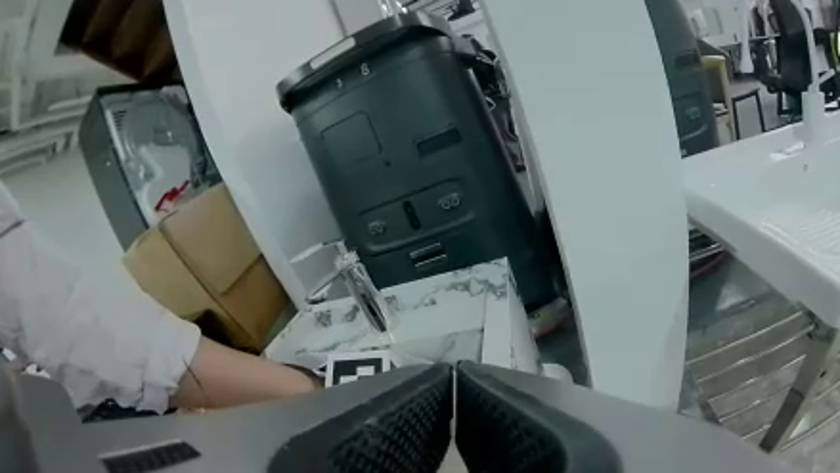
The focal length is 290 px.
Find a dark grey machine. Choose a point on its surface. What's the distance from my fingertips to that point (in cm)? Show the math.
Where the fingertips would meet: at (435, 354), depth ~ 10.7 cm
Dark grey machine: at (412, 163), depth ~ 76.2 cm
Forward = object depth - fingertip depth = 76.2 - 10.7 = 65.5 cm
Right of the fingertips ~ -10.2 cm
Down from the fingertips ~ -19.8 cm
Distance = sqrt(forward**2 + right**2 + down**2) = sqrt(65.5**2 + (-10.2)**2 + (-19.8)**2) = 69.2 cm
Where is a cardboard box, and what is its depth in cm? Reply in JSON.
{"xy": [199, 263], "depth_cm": 65.3}
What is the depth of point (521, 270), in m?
0.858
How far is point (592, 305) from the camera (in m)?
0.467
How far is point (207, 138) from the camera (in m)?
0.734
